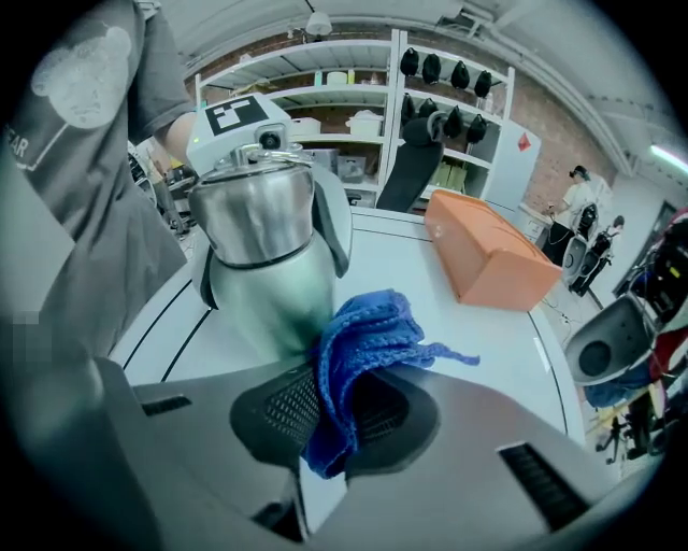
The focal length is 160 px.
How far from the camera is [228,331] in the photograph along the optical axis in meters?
0.142

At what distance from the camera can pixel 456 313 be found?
0.170 meters

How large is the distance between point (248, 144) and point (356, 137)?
4.898ft

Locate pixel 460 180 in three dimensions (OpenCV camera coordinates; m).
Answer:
(1.233, -0.989, 1.343)

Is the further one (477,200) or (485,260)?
(477,200)

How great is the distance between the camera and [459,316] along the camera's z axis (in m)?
0.166

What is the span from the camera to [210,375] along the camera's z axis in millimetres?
108

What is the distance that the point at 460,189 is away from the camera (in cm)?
141.4

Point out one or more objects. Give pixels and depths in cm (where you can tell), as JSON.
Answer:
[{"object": "folded blue cloth", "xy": [360, 362]}, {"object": "orange box", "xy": [489, 258], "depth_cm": 13.3}]

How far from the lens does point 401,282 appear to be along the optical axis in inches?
8.17

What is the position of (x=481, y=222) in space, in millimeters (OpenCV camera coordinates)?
(220, -83, 206)

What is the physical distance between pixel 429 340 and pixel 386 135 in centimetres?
154.6

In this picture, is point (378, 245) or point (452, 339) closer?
point (452, 339)

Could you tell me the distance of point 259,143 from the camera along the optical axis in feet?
0.344

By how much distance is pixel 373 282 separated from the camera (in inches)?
8.08

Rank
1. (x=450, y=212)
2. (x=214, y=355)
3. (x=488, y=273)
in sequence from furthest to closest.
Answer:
(x=450, y=212)
(x=488, y=273)
(x=214, y=355)

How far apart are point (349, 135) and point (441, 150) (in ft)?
3.370

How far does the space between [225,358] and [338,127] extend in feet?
7.506
